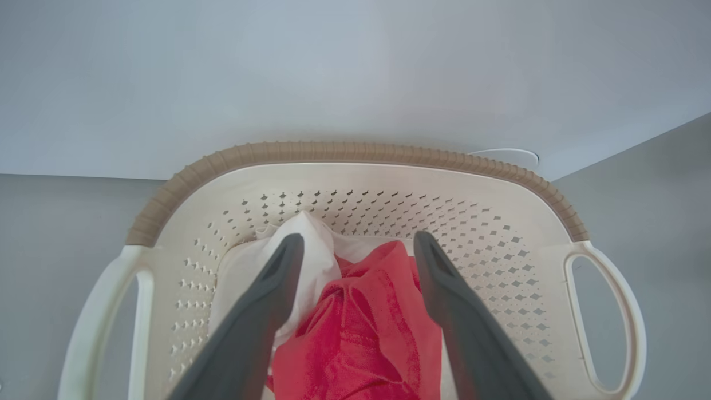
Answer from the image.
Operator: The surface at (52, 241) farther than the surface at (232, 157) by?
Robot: 0.073 m
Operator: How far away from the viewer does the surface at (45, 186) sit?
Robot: 0.250 m
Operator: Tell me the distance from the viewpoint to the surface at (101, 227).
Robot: 0.253 m
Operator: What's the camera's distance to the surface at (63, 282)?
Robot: 0.230 m
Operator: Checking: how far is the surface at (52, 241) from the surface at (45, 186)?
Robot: 0.055 m
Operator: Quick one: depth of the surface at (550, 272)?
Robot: 0.212 m
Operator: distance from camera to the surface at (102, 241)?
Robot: 0.250 m
